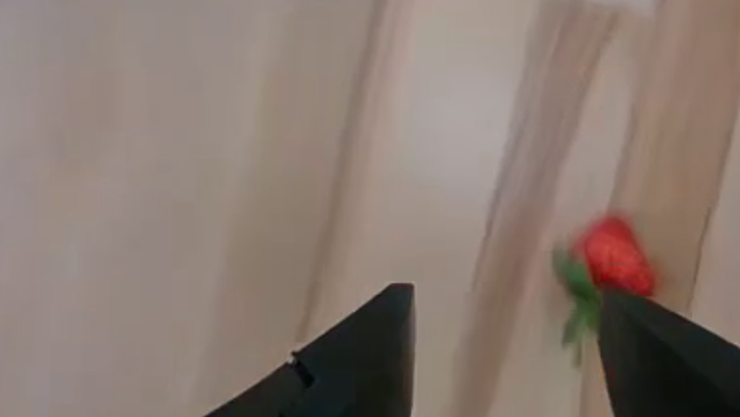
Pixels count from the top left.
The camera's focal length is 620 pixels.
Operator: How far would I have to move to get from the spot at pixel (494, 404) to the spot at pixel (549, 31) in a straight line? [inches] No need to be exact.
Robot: roughly 6 in
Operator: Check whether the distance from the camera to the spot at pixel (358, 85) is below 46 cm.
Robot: Yes.
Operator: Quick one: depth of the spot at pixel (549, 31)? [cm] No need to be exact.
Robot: Roughly 22 cm from the viewpoint.
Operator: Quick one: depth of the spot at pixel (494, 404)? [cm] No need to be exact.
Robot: Approximately 23 cm.
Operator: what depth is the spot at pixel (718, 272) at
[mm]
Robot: Around 227 mm.
